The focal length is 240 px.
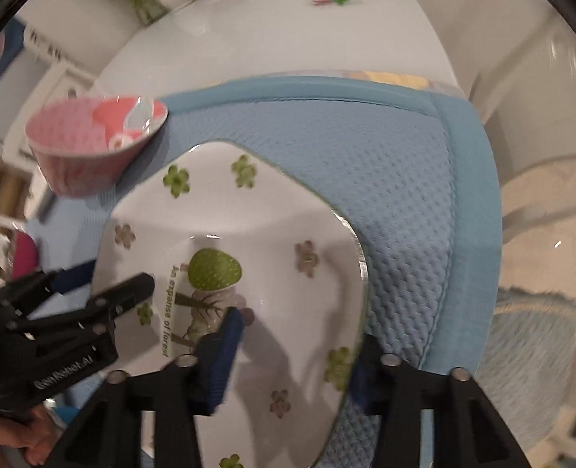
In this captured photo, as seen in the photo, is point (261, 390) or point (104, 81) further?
point (104, 81)

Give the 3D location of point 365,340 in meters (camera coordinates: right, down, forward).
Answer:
(0.032, 0.044, 0.091)

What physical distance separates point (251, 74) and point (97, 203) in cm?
25.2

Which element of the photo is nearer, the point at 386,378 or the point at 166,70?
the point at 386,378

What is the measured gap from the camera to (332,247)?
0.108 m

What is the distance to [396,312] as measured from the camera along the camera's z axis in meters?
0.127

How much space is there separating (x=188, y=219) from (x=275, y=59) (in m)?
0.221

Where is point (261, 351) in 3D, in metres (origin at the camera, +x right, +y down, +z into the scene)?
(-0.015, 0.066, 0.125)

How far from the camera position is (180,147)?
221 millimetres

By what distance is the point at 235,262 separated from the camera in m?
0.142

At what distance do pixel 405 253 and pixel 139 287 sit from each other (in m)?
0.164

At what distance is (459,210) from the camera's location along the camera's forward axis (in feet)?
0.449

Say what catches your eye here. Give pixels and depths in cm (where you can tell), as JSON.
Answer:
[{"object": "white square plate", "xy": [240, 257], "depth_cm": 14.1}, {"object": "white table", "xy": [280, 34], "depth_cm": 25.0}, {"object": "blue mat", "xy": [399, 177]}]

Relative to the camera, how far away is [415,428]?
4.1cm

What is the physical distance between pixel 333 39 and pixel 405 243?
26.2 centimetres

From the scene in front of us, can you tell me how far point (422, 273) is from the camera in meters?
0.130

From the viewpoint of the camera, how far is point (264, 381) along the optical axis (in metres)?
0.118
